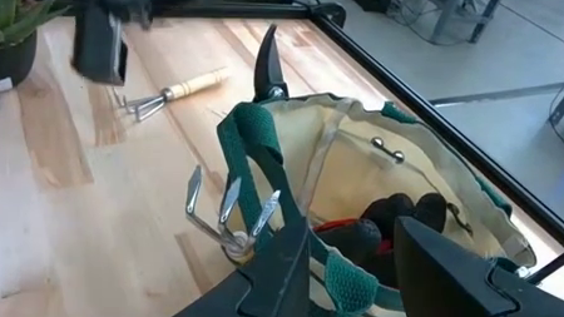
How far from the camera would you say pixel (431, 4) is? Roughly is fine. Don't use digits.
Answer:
Three hundred fifty centimetres.
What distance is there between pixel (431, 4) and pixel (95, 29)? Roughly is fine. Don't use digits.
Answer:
Three hundred seventy-eight centimetres.
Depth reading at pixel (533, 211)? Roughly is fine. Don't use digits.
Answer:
Forty-eight centimetres.
